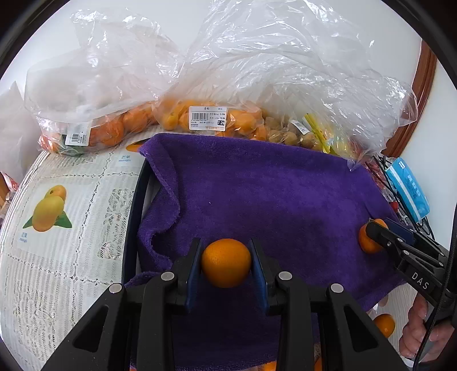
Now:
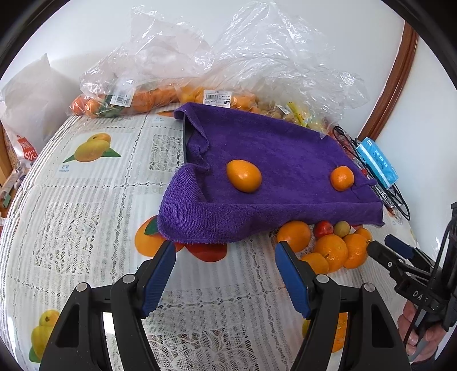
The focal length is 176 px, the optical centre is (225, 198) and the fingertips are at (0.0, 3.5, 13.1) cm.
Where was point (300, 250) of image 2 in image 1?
out of view
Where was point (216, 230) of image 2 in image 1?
out of view
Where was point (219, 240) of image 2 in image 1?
out of view
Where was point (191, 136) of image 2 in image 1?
[158, 193]
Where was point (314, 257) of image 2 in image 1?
out of view
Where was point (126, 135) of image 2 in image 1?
[83, 189]
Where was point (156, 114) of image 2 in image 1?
[124, 148]
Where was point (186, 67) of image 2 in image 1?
[152, 79]
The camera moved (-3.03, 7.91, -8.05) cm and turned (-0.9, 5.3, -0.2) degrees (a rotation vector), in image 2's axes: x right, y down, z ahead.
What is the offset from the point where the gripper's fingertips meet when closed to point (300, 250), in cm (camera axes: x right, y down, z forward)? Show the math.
In image 1: out of view, so can't triangulate
Depth ≈ 15.3 cm
Right of the camera ≈ 7.3 cm
Down from the camera ≈ 5.0 cm
From the fingertips = (right, down, depth) − fingertips = (7.3, 5.0, 15.3) − (0.0, 3.5, 13.1) = (7.3, 1.5, 2.2) cm
Between the fingers? no
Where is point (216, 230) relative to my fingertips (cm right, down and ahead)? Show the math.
In image 1: out of view, so can't triangulate
Depth ≈ 13.8 cm
Right of the camera = (x − centre x) × depth / focal length = (216 − 225) × 13.8 / 176 = -0.7 cm
Down from the camera = (y − centre y) × depth / focal length = (230 − 198) × 13.8 / 176 = 2.5 cm
From the fingertips = (right, down, depth) − fingertips = (-0.7, 2.5, 13.8) − (0.0, 3.5, 13.1) = (-0.7, -1.0, 0.7) cm
Between the fingers? maybe
